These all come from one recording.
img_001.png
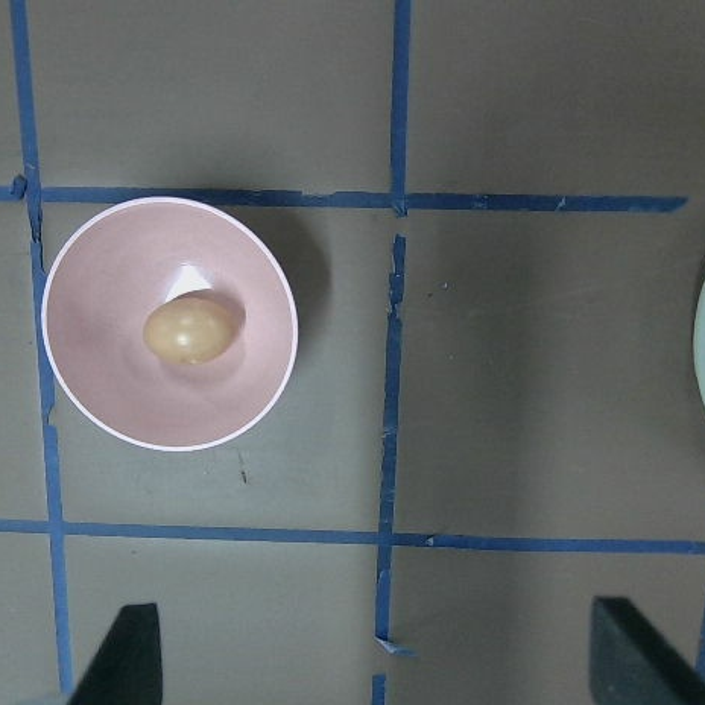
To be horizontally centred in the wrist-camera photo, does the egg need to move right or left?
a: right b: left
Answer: a
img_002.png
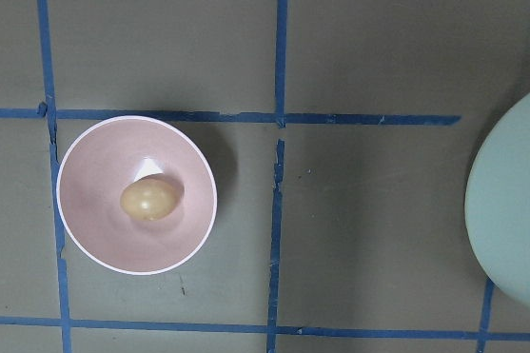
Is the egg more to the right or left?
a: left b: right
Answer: a
